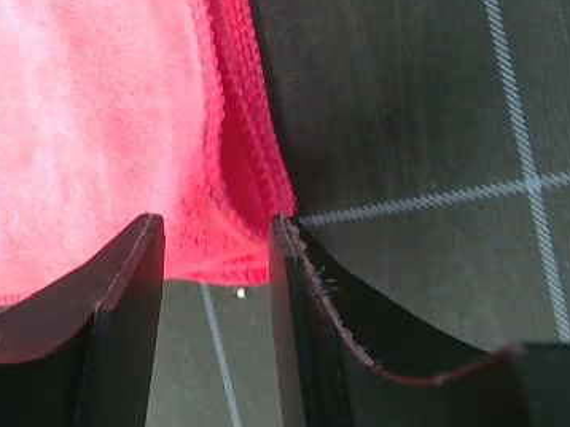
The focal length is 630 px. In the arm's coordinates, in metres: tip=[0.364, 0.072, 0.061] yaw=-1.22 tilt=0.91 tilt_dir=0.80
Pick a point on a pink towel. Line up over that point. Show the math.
Pink towel: at (8, 64)
Going straight down, the gripper lands at: (249, 221)
Offset right in the image: about -0.091 m
Offset up in the image: about 0.044 m
Image right, in the arm's axes = (cos(yaw), sin(yaw)) = (cos(-1.22), sin(-1.22)) = (0.344, -0.939)
Image up, in the arm's axes = (-sin(yaw), cos(yaw)) = (0.939, 0.344)
Move = offset right * image right + offset up * image up = -0.091 * (0.344, -0.939) + 0.044 * (0.939, 0.344) = (0.010, 0.101) m
New position = tip + move = (0.364, 0.072) + (0.010, 0.101) = (0.374, 0.173) m
Distance to move = sqrt(0.010^2 + 0.101^2) = 0.101 m
Lined up already (within 0.02 m)? 0.101 >= 0.02, so no
